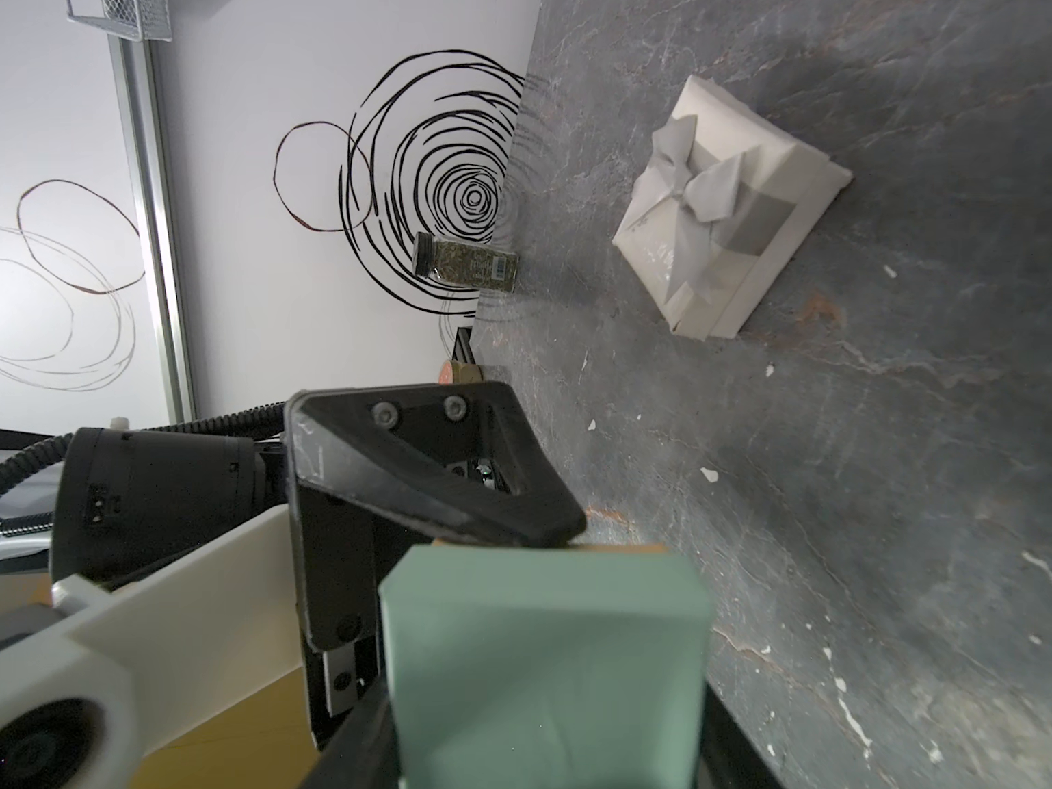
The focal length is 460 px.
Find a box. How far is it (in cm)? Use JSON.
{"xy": [741, 246], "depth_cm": 17.3}
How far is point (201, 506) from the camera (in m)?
0.178
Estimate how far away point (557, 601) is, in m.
0.067
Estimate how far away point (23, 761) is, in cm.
9.5
